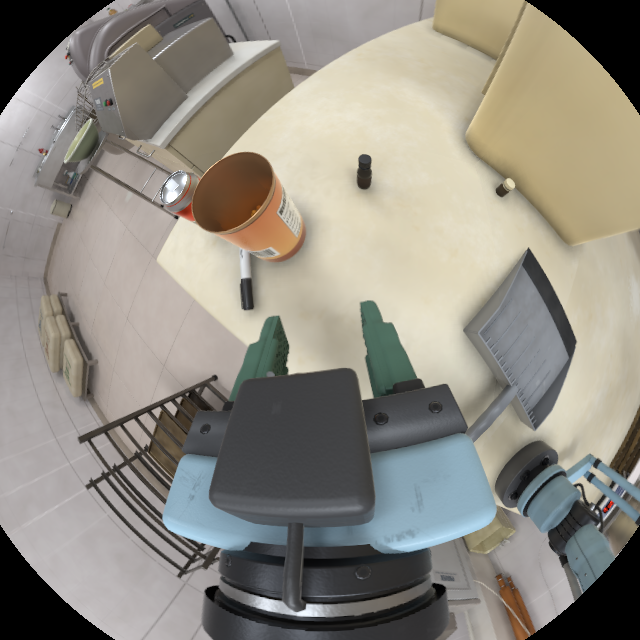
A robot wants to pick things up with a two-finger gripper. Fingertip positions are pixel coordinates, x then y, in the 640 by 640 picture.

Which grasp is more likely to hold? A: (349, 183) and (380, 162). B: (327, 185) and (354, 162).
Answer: A

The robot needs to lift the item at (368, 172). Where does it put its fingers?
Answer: [[349, 171], [379, 173]]

